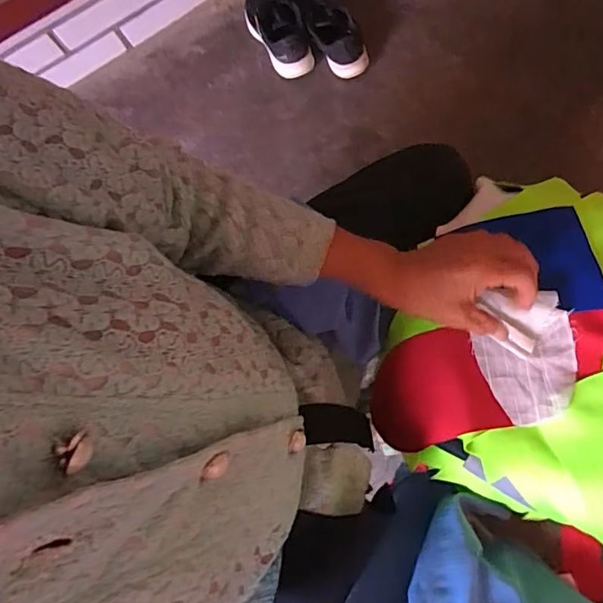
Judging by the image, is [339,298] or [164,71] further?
[164,71]

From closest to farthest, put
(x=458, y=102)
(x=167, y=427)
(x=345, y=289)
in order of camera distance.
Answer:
(x=167, y=427)
(x=345, y=289)
(x=458, y=102)

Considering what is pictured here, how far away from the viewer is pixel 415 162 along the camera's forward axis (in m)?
0.53

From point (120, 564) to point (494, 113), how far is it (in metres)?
0.95

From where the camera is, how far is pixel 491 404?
1.467ft

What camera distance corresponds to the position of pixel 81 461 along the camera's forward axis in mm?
230

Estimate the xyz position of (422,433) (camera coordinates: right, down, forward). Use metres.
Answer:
(0.116, 0.115, 0.470)

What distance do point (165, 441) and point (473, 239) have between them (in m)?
0.28

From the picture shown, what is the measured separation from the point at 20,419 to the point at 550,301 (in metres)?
0.40

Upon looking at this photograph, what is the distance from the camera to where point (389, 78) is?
99.3 centimetres

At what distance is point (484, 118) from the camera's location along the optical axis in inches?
36.50

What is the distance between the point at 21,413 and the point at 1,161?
0.329 ft

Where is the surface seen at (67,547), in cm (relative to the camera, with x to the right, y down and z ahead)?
(-8.1, 8.7, 22.7)

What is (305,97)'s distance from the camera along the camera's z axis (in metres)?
1.02

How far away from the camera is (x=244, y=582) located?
0.35m

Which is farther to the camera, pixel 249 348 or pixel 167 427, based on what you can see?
pixel 249 348

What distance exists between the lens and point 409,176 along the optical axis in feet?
1.74

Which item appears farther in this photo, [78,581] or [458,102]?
[458,102]

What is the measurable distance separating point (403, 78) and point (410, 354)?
0.73 meters

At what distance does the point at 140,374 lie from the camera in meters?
0.26

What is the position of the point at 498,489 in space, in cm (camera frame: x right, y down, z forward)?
(17.6, 15.9, 44.4)

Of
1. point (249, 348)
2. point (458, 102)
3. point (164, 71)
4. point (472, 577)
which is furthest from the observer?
point (164, 71)

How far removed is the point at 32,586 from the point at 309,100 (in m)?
0.96
